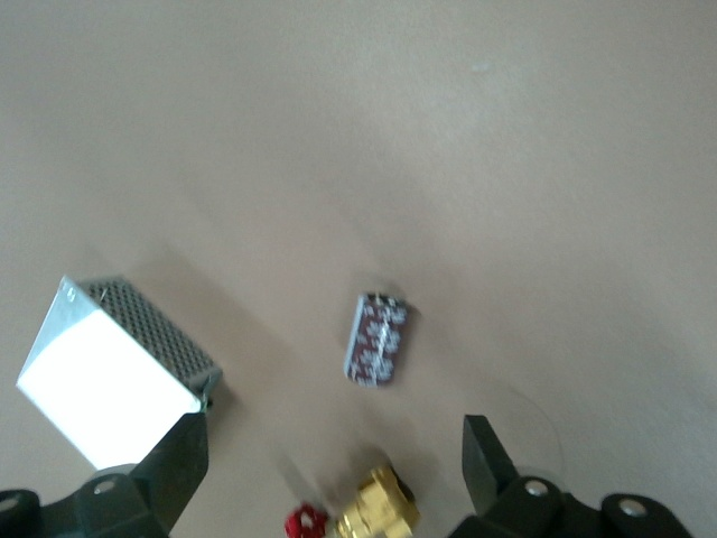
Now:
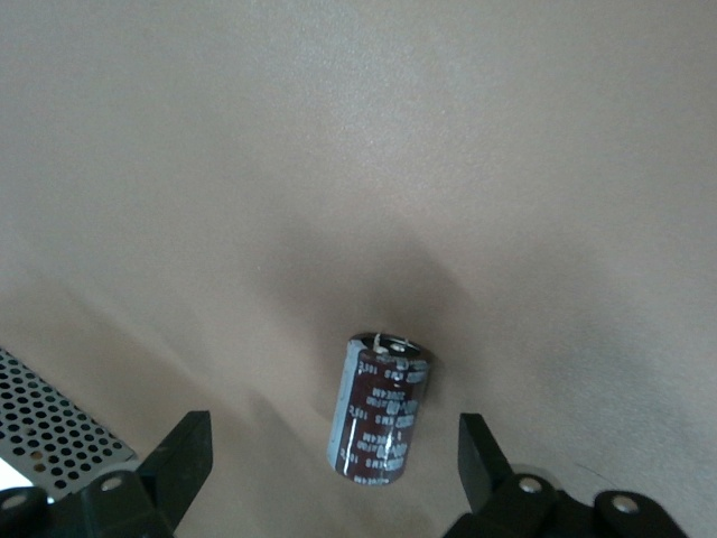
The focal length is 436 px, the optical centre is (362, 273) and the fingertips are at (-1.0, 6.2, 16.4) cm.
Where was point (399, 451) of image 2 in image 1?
[387, 368]
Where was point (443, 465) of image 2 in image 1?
[420, 385]
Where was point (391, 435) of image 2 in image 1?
[382, 355]
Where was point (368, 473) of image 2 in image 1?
[366, 378]
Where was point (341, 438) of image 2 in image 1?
[351, 355]
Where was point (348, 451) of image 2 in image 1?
[355, 362]
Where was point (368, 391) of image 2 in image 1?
[367, 325]
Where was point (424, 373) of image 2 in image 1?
[404, 318]
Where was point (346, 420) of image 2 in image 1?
[355, 343]
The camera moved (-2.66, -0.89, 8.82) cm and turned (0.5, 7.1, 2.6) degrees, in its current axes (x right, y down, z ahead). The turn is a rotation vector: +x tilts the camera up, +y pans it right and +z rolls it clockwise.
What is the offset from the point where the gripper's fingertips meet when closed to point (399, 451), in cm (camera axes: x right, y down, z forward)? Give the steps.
Same point in image 1: (387, 368)
Lens distortion: small
With the camera's turn undone = (387, 368) rotated by (-0.5, -7.1, -2.6) degrees = (337, 372)
Shift in y = 372 - 451 = -79 px
Pixels from centre = 372 - 273 = 99 px
Depth = (focal length * move down - pixels from centre * move ahead) / shift = (436 * (-0.89) - 99 * 8.82) / (-79) = (-388.04 - 873.18) / (-79) = -1261.22 / (-79) = 16.0 cm
Right of the camera = (x - centre x) * depth / focal length = (399 - 362) * 16.0 / 436 = 1.4 cm
Down from the camera = (y - centre y) * depth / focal length = (451 - 273) * 16.0 / 436 = 6.5 cm
From the fingertips = (right, down, depth) - fingertips = (1.4, 6.5, 16.0) - (-1.0, 6.2, 16.4) = (2.4, 0.3, -0.4) cm
Would closing now pinch that exact spot? maybe
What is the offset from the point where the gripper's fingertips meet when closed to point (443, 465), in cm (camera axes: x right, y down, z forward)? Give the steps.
Same point in image 1: (420, 385)
Lens distortion: small
With the camera's turn undone = (420, 385) rotated by (-0.5, -7.1, -2.6) degrees = (371, 386)
Shift in y = 386 - 465 = -79 px
Pixels from centre = 386 - 273 = 113 px
Depth = (focal length * move down - pixels from centre * move ahead) / shift = (436 * (-0.89) - 113 * 8.82) / (-79) = (-388.04 - 996.66) / (-79) = -1384.7 / (-79) = 17.5 cm
Right of the camera = (x - centre x) * depth / focal length = (443 - 362) * 17.5 / 436 = 3.3 cm
Down from the camera = (y - centre y) * depth / focal length = (465 - 273) * 17.5 / 436 = 7.7 cm
From the fingertips = (right, down, depth) - fingertips = (3.3, 7.7, 17.5) - (-1.0, 6.2, 16.4) = (4.3, 1.5, 1.1) cm
Would closing now pinch that exact spot? maybe
